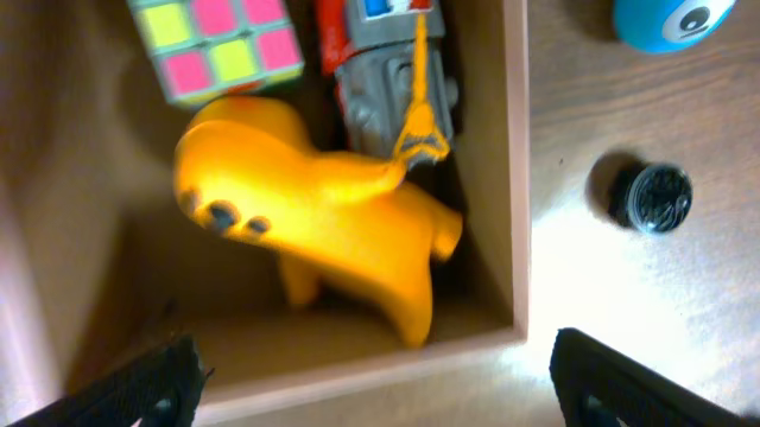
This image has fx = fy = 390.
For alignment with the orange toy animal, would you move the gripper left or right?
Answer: Left
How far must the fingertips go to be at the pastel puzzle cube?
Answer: 14.1 cm
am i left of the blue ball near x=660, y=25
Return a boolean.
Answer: True
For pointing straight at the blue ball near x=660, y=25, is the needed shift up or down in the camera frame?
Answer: Up
